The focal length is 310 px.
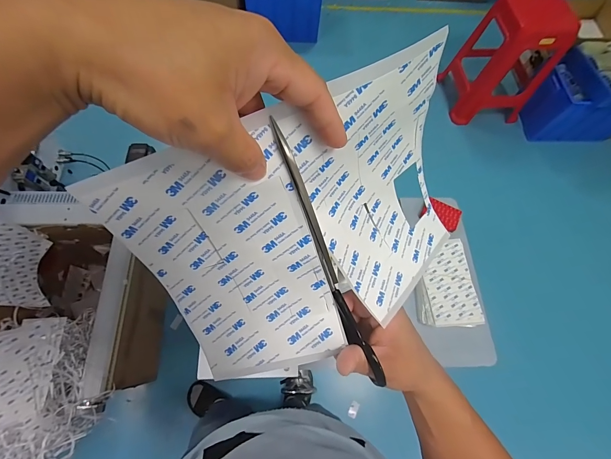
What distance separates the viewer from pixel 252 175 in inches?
7.42

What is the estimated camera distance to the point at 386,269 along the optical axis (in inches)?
11.46

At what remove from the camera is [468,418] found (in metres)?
0.318

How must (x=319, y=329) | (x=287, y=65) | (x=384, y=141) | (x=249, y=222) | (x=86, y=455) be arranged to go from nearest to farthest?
(x=287, y=65), (x=249, y=222), (x=384, y=141), (x=319, y=329), (x=86, y=455)

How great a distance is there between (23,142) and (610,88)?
2.060 m

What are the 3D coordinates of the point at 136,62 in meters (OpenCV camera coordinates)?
(-0.065, -0.064, 0.113)

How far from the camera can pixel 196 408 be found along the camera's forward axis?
1.212 metres

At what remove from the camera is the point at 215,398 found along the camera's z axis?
1.226 m

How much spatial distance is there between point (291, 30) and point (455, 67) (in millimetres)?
1014

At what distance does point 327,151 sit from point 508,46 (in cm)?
173.3

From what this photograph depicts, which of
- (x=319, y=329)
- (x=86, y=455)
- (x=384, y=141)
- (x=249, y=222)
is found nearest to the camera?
(x=249, y=222)

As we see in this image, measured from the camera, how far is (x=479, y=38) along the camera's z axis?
63.99 inches

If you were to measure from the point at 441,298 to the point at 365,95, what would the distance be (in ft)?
2.570

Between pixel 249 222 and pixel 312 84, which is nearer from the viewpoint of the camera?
pixel 312 84

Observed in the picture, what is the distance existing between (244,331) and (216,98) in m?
0.211

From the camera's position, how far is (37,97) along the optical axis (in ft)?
0.372

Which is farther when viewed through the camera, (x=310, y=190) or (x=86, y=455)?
(x=86, y=455)

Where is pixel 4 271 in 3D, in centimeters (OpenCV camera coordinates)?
(-77.8, 10.8, 77.0)

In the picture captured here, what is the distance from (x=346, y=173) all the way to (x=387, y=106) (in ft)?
0.184

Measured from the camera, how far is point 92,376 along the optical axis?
0.796m

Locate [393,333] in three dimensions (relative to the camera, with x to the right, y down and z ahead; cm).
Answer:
(7.9, 9.4, 28.7)

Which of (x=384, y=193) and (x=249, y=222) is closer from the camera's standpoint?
(x=249, y=222)

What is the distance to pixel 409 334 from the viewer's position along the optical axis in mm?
291
